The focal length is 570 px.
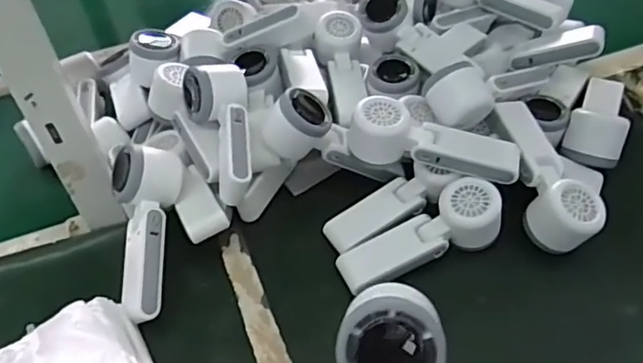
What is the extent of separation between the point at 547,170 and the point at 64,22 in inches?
35.50

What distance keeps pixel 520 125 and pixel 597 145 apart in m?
0.089

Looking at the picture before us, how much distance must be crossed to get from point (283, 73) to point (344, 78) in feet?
0.240

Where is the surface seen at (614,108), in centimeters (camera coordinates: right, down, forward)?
(33.9, -8.4, 66.3)

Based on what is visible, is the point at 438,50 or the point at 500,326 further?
the point at 438,50

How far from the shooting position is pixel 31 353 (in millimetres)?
467

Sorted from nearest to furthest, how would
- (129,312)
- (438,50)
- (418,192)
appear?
1. (129,312)
2. (418,192)
3. (438,50)

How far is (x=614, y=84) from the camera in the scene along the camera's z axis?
2.275 ft

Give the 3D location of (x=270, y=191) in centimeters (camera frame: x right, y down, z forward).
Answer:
(-5.6, 1.0, 62.0)

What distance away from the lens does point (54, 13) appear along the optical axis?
41.38 inches

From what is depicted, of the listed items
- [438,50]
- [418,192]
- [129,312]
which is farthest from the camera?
[438,50]

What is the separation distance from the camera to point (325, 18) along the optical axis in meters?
0.694

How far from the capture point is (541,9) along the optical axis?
2.232 ft

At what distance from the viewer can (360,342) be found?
0.307m

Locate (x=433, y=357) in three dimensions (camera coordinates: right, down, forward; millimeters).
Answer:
(59, 93, 302)

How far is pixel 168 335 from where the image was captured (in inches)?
20.35

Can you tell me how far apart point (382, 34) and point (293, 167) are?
0.192 meters

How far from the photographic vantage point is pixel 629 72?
0.741m

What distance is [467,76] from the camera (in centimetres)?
57.8

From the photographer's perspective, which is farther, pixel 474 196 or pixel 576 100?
pixel 576 100

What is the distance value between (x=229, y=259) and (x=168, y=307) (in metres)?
0.076

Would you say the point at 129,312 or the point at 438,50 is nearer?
the point at 129,312

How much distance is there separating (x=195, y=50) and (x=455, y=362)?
46.1cm
